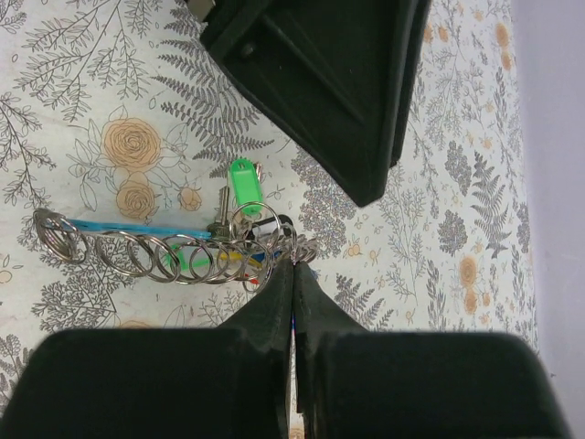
Between the spot at [361, 269] and the spot at [430, 58], the one that comes first in depth is the spot at [361, 269].
Of the two, the spot at [478, 187] and the spot at [153, 90], the farther is the spot at [478, 187].
When the spot at [287, 173] and the spot at [433, 77] are compared by camera distance, the farther is the spot at [433, 77].
The distance of the spot at [478, 187] from the spot at [361, 269] is about 24.6 cm.
The estimated distance from the spot at [287, 173] to the spot at [430, 58] is 27.5 cm.
The spot at [434, 290] is at a depth of 43.2 cm.
